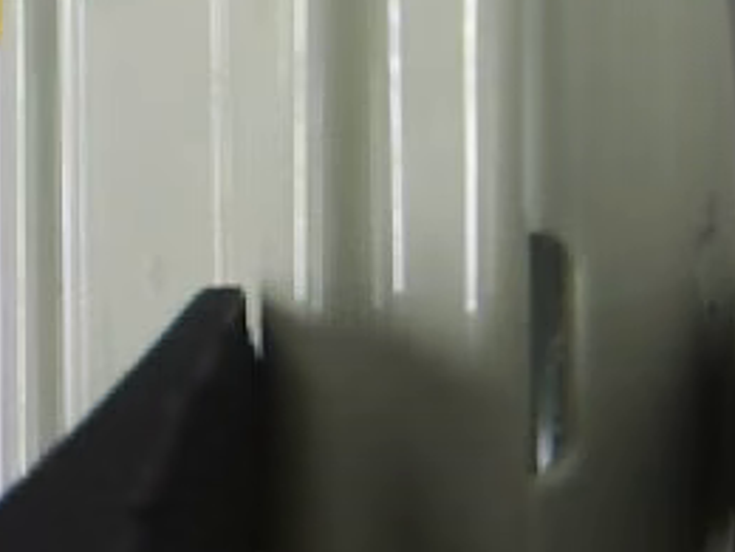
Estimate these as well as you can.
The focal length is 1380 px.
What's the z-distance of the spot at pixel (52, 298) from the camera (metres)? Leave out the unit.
0.161
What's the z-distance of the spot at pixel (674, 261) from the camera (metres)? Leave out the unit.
0.099
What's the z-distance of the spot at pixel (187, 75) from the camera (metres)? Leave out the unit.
0.127
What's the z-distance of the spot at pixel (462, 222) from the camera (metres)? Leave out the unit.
0.092
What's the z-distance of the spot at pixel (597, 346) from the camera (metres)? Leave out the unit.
0.095
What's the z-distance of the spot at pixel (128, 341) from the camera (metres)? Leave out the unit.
0.145
